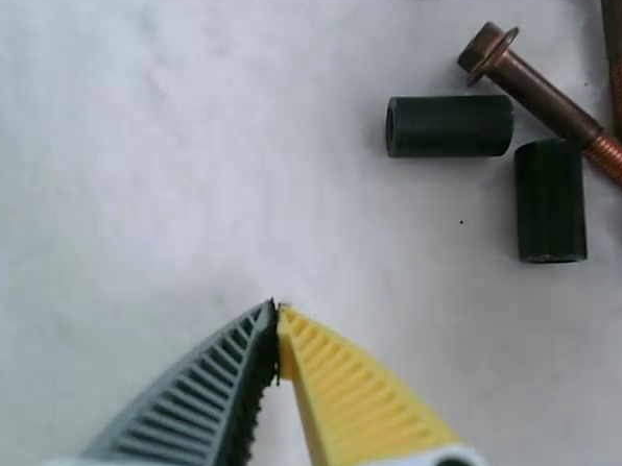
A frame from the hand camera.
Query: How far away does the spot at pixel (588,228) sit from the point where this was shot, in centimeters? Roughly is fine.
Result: 16 centimeters
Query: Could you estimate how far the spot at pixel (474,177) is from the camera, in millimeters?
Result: 159 millimeters
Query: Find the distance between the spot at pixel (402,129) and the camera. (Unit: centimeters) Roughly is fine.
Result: 15 centimeters
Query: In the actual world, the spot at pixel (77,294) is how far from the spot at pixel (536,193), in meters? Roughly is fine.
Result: 0.15 meters
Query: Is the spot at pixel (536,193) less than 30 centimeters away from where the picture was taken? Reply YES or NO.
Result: YES
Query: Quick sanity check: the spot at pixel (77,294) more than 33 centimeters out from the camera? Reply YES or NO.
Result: NO
